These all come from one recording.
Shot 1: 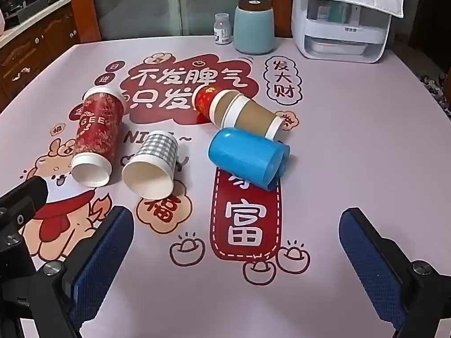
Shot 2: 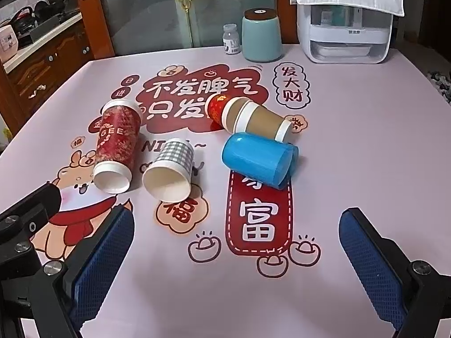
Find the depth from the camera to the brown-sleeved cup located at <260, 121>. Roughly 17.5 inches
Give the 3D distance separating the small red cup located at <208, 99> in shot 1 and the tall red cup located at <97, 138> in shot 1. Roughly 7.7 inches
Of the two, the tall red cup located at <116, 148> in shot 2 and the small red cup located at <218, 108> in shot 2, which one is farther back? The small red cup
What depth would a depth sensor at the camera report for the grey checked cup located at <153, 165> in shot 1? Roughly 13.1 inches
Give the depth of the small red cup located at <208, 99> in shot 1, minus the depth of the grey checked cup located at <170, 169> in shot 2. 3.7 inches
